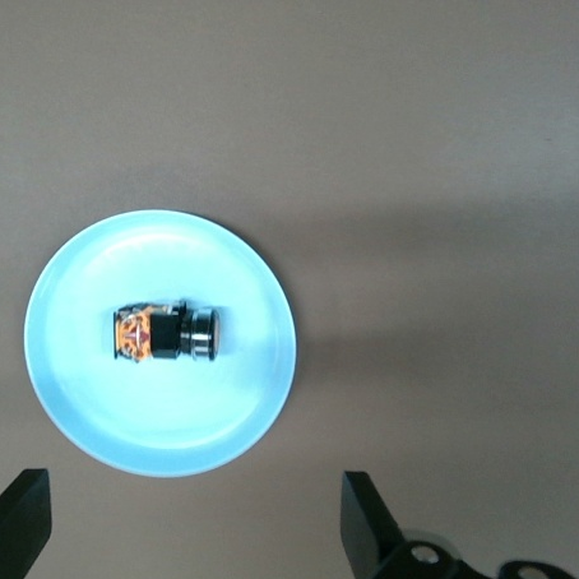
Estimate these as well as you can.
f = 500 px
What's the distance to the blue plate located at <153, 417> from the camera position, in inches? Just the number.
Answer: 14.1
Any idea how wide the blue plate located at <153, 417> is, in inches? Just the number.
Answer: 7.2
